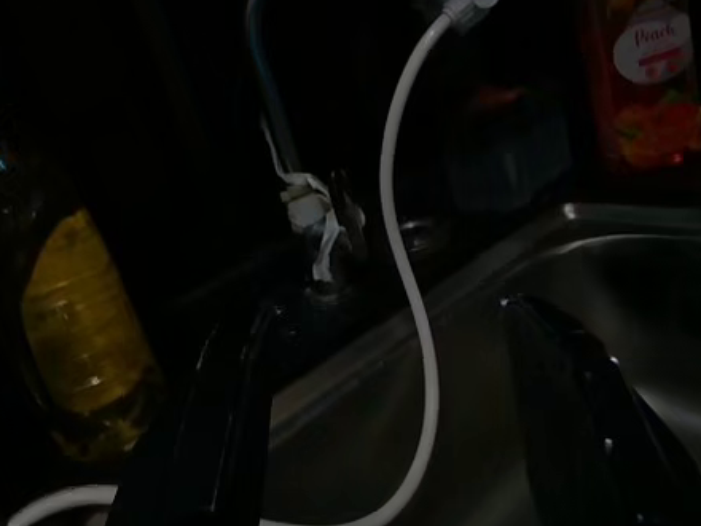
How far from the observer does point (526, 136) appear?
610 millimetres

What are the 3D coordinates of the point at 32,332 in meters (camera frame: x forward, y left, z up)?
(0.401, 0.200, -0.044)

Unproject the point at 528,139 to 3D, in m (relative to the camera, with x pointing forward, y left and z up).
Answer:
(0.613, -0.169, 0.118)

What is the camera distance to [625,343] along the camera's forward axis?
59.7 cm

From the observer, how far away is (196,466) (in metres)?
0.068

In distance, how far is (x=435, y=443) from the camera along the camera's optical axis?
523mm

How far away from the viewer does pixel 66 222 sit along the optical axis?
0.392 metres

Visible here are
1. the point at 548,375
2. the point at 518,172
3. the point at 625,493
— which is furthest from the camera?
the point at 518,172

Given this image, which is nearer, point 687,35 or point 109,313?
point 109,313

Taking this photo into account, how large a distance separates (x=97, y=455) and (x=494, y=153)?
415mm

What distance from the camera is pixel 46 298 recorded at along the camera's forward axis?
397 mm

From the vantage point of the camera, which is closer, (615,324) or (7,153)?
(7,153)

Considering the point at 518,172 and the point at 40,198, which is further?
the point at 518,172

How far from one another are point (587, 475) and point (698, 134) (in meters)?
0.618

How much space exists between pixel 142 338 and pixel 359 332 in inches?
6.34

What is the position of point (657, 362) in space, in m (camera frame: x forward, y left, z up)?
(0.585, -0.273, -0.089)

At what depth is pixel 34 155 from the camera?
14.71 inches

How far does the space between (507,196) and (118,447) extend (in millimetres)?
403

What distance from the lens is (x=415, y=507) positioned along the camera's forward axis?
1.668 feet

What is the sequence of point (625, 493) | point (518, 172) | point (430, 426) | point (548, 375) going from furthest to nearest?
point (518, 172) > point (430, 426) > point (548, 375) > point (625, 493)

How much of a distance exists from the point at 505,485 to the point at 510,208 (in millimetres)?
250

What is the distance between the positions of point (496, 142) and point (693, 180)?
0.571 feet

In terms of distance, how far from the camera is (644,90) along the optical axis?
57.3 cm
